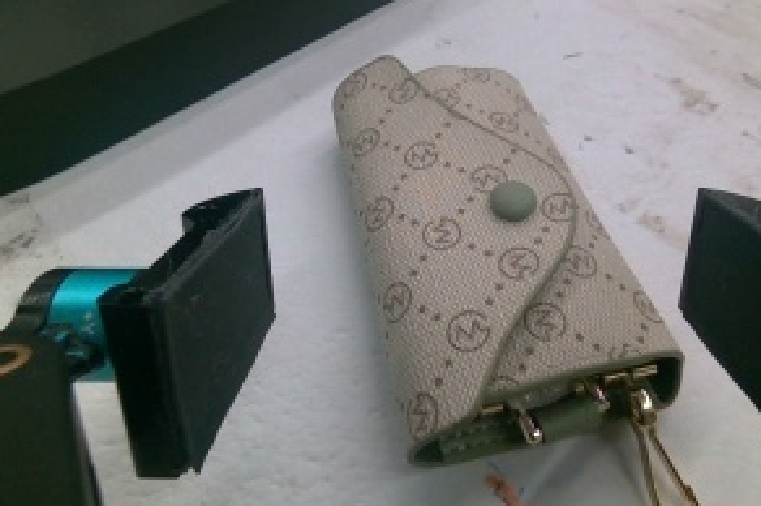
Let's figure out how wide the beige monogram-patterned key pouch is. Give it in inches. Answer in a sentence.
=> To grasp the beige monogram-patterned key pouch, the gripper must open about 2.1 in.
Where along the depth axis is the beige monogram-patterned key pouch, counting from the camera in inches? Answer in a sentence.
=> Seen from the camera, the beige monogram-patterned key pouch lies at a depth of 4.4 in.
